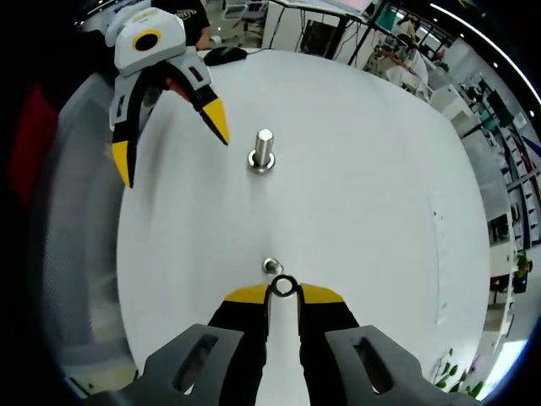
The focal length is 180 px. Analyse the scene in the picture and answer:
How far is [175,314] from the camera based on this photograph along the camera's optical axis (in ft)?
0.55

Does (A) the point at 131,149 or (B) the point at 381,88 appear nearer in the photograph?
(A) the point at 131,149

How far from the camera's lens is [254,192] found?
0.23 metres

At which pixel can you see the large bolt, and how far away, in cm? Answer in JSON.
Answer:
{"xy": [263, 150], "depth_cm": 19.7}

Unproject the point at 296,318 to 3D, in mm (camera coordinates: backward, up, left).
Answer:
(-191, -138, -24)

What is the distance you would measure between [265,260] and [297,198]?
0.299 feet

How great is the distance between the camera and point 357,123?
30.8 cm

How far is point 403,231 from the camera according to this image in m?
0.25

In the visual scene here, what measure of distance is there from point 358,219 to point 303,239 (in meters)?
0.09

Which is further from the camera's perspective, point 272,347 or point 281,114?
point 281,114

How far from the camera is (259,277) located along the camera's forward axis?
202 millimetres

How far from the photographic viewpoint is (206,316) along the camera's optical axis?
17.6 cm

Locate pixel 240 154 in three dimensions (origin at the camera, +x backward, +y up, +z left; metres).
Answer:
(-0.245, 0.075, 0.052)

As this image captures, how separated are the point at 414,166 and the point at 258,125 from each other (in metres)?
0.34

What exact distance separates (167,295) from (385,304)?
30.8cm

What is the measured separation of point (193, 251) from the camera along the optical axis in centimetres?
19.8

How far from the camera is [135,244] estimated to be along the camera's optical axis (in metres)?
0.18

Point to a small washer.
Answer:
(282,288)

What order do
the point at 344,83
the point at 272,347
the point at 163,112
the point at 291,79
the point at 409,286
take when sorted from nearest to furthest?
the point at 272,347
the point at 409,286
the point at 163,112
the point at 291,79
the point at 344,83
